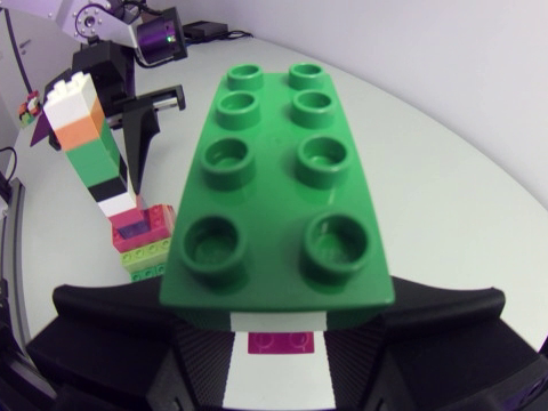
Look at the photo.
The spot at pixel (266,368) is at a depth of 223 millimetres.
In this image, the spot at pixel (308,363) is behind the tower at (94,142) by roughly 80 millimetres.
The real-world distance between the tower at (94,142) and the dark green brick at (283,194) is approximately 157 millimetres.
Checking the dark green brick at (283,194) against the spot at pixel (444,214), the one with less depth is the dark green brick at (283,194).
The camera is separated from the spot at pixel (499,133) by 382 millimetres.
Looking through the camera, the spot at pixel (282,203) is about 61 millimetres away.
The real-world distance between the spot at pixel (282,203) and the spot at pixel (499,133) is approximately 595 millimetres.
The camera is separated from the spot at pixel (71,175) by 402 millimetres.
